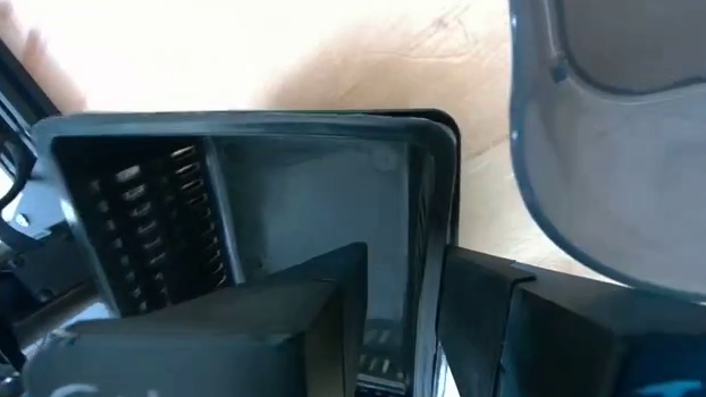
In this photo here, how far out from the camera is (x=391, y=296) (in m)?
0.17

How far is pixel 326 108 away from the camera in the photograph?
162 millimetres

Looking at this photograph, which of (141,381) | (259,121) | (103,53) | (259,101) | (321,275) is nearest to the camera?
(141,381)

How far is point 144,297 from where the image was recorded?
0.15 meters

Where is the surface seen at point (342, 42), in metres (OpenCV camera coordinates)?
(-0.004, -0.062, 0.146)

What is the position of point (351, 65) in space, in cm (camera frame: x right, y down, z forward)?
(-0.1, -5.4, 14.8)

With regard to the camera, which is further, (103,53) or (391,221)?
(103,53)

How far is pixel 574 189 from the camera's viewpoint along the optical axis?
0.407 feet

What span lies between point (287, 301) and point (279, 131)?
0.06 meters

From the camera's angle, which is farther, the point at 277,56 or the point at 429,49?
the point at 277,56

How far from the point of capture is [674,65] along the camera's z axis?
0.10 m

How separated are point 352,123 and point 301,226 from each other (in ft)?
0.29

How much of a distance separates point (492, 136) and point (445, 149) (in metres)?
0.06

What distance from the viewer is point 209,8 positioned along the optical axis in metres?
0.17

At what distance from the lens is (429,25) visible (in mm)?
128

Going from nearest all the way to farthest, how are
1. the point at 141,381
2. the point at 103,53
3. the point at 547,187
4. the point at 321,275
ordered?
the point at 141,381 < the point at 321,275 < the point at 547,187 < the point at 103,53

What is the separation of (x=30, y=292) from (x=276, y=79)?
179mm

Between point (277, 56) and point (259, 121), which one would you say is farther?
point (277, 56)

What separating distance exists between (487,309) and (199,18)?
0.587ft

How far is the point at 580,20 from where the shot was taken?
0.342 feet

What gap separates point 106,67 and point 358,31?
6.66 inches

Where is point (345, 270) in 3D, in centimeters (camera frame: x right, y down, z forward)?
(-0.1, 1.3, 6.7)

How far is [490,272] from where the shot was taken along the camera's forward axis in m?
0.07
